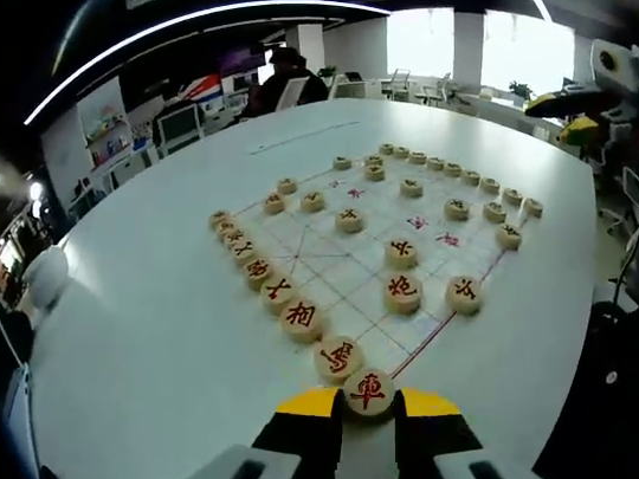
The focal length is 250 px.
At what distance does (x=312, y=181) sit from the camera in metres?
0.324

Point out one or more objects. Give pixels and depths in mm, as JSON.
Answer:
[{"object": "chessboard", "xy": [355, 266], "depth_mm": 189}, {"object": "large white table", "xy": [154, 325], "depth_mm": 176}]

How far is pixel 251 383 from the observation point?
0.128 meters

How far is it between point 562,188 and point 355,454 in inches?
18.45

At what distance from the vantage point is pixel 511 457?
5.9cm

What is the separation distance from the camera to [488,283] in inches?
6.03

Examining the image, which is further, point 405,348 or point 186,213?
point 186,213

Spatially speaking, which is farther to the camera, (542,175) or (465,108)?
(465,108)

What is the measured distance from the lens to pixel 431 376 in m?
0.112

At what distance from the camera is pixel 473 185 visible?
0.894ft

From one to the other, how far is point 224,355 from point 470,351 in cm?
15.9

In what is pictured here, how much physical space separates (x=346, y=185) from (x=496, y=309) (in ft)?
0.724

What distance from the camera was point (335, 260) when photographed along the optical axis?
198mm

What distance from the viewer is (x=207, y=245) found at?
0.823 ft

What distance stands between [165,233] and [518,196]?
0.458m

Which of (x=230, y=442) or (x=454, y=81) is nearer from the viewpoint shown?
(x=230, y=442)

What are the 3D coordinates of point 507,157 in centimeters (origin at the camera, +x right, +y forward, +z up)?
(34.2, 35.7, 17.2)

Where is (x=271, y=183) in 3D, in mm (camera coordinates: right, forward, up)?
(-68, 341, 78)
